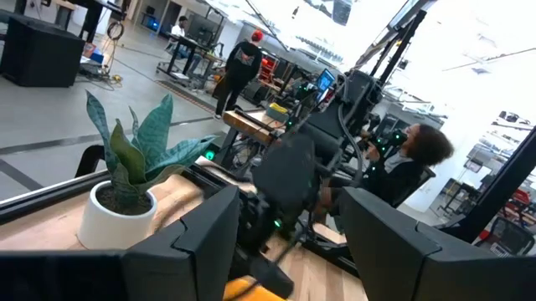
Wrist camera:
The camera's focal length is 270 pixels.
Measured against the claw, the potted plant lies left.
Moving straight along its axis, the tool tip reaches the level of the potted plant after 9.8 inches.
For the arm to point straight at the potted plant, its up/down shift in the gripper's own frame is 6.5 inches down.
